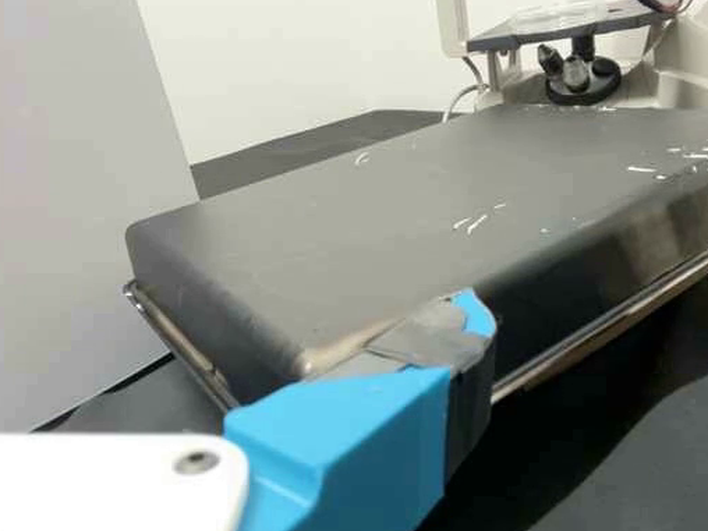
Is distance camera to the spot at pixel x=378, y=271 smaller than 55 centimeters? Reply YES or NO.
YES
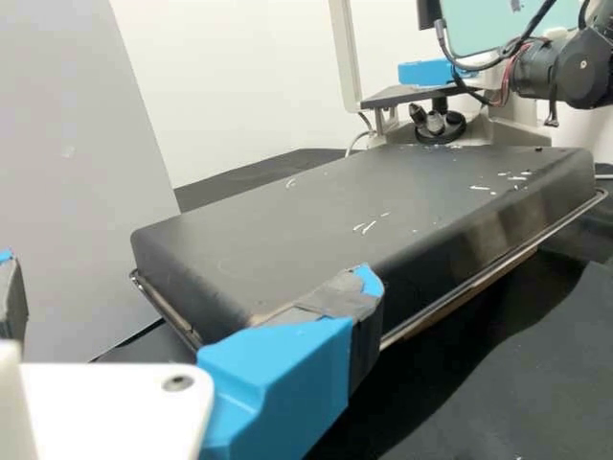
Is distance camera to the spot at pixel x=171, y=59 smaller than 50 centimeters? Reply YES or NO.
NO
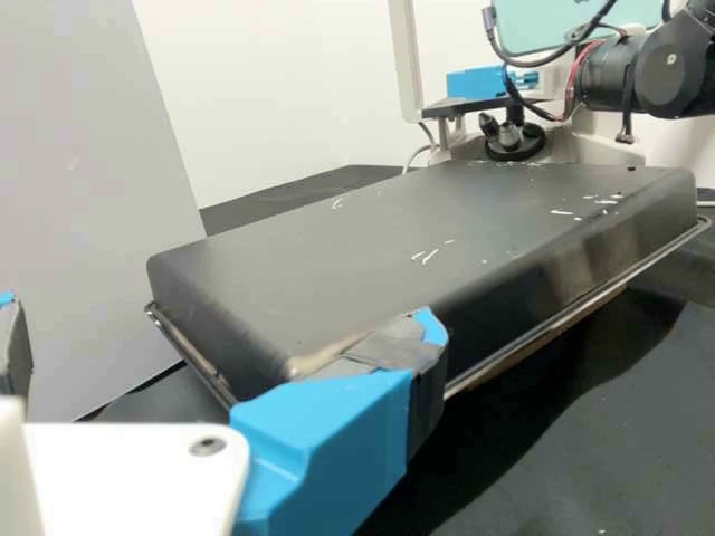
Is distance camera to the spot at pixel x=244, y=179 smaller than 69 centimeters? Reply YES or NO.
NO
